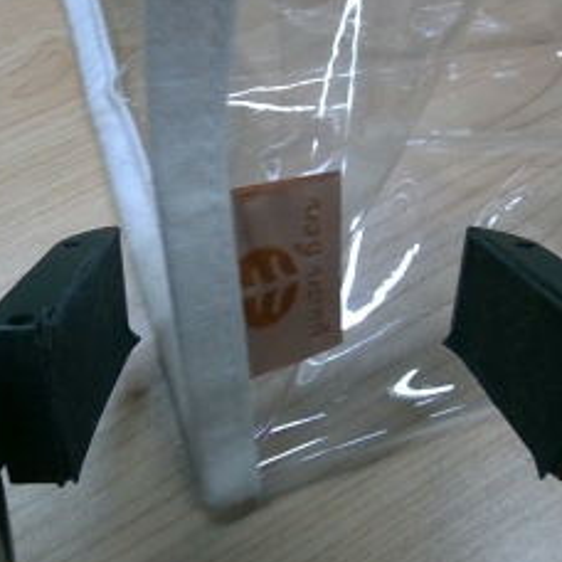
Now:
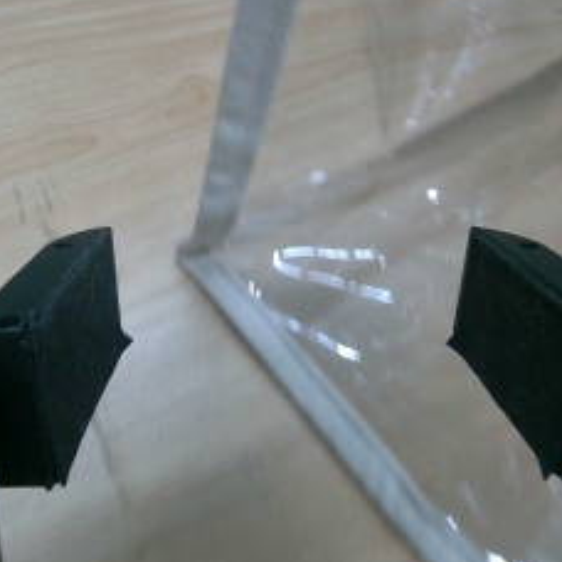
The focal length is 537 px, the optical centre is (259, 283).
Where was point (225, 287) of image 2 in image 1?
hidden
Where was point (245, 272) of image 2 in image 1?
hidden
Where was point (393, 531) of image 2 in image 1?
out of view
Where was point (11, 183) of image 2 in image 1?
out of view
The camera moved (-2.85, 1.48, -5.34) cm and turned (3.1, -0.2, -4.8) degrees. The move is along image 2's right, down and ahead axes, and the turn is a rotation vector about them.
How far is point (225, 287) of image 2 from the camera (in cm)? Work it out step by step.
In image 1: hidden, so can't triangulate
Depth ≈ 16.9 cm
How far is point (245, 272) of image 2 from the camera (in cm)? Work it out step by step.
In image 1: hidden, so can't triangulate
Depth ≈ 17.3 cm
